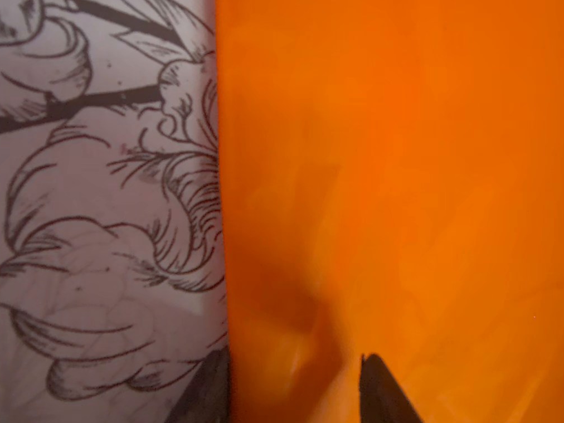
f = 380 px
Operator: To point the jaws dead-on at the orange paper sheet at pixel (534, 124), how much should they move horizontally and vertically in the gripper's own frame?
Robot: Move the gripper 9.0 cm to the right and 3.8 cm up.
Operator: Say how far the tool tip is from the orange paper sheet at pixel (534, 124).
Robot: My estimate: 11.7 cm.
